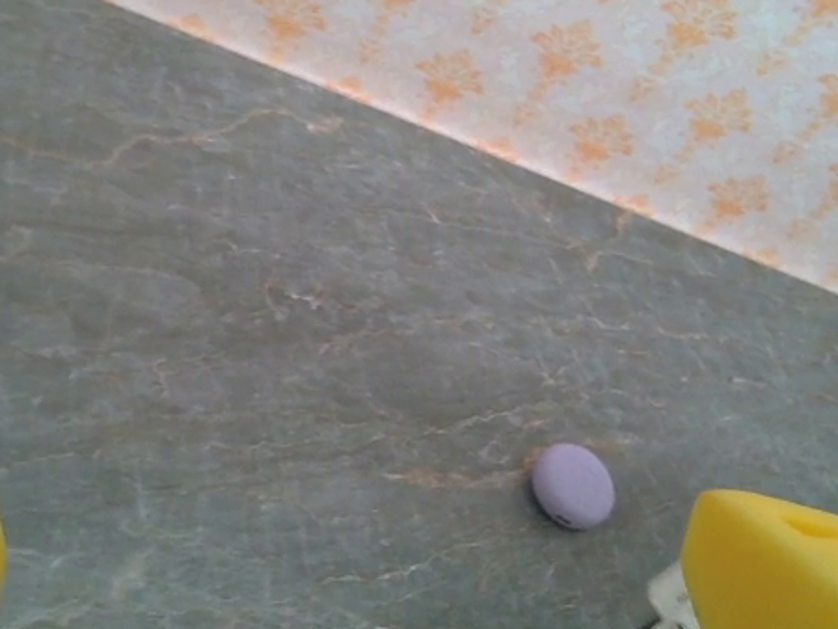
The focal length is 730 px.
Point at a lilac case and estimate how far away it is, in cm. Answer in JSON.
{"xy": [572, 484], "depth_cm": 41.9}
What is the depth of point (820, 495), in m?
0.509
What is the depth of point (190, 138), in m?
0.515
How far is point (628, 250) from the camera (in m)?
0.610
